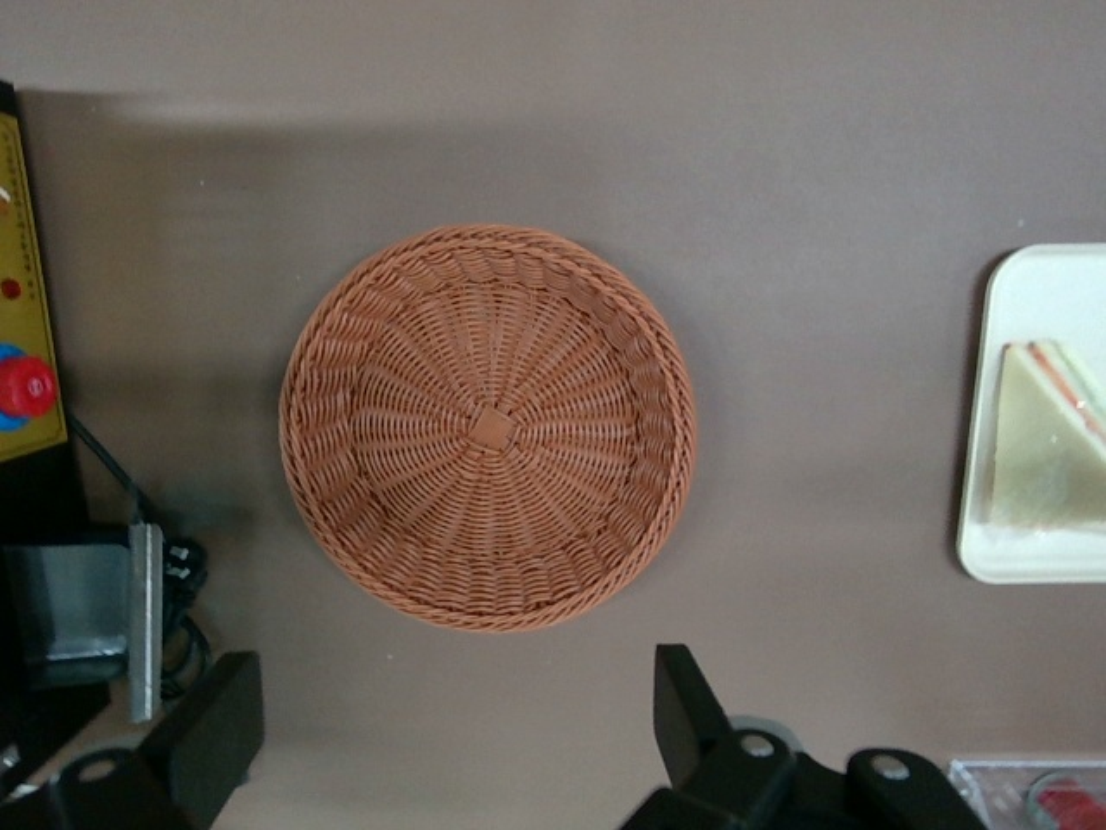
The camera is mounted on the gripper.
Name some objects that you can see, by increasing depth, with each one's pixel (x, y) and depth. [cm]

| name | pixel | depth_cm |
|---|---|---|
| yellow control box | [25, 327] | 47.2 |
| white rectangular plate | [1051, 293] | 50.5 |
| brown wicker basket | [483, 426] | 51.6 |
| sandwich | [1049, 464] | 52.7 |

